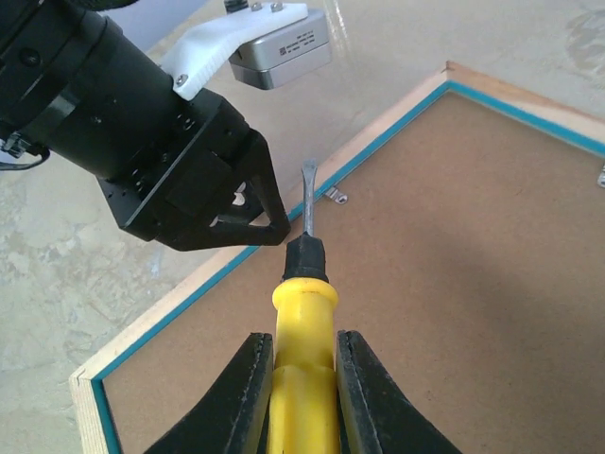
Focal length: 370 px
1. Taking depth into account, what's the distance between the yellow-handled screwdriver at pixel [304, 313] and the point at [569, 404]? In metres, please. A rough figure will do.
Somewhere around 0.13 m.
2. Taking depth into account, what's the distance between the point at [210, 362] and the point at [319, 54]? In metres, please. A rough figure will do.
Somewhere around 0.18 m.
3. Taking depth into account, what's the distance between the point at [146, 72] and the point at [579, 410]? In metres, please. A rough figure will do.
Somewhere around 0.22 m.
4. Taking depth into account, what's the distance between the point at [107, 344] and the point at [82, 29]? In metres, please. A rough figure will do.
Somewhere around 0.20 m.
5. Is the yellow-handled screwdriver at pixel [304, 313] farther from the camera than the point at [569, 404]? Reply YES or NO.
NO
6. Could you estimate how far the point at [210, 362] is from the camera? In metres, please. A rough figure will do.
Estimated at 0.21 m.
